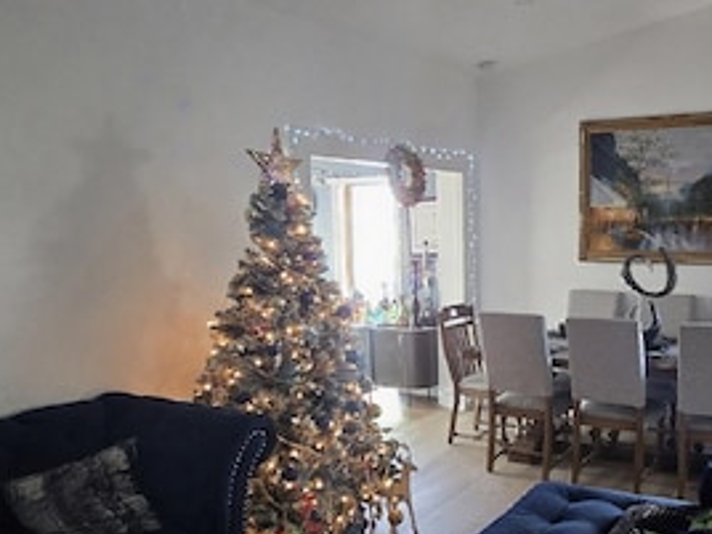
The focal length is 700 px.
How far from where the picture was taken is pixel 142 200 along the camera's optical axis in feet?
12.0

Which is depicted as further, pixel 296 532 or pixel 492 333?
pixel 492 333

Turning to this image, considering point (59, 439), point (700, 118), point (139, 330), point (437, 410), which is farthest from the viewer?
point (437, 410)

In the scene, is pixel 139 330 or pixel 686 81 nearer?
pixel 139 330

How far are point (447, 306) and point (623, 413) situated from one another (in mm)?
1991

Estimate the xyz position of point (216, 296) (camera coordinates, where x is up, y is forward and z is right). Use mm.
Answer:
(-165, 4019, -705)

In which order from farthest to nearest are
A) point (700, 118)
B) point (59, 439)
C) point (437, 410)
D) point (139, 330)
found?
1. point (437, 410)
2. point (700, 118)
3. point (139, 330)
4. point (59, 439)

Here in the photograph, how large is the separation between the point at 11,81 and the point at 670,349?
11.6 ft

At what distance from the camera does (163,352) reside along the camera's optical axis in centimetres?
374

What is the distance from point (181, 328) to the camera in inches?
151

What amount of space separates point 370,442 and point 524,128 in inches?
128

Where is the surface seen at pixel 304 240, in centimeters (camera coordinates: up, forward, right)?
(12, 342, -21)

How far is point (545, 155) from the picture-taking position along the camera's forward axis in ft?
18.2

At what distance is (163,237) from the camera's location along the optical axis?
376 centimetres

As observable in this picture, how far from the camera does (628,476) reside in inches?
157

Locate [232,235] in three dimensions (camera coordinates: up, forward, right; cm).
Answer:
(16, 409, -63)

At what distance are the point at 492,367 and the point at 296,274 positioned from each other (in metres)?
1.42

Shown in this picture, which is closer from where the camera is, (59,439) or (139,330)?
(59,439)

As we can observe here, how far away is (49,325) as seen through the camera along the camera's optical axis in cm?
330

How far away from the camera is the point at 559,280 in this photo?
5523 mm

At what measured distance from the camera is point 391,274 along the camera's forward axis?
6.85 metres

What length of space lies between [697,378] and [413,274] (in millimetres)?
3341

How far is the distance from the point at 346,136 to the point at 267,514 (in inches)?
95.9
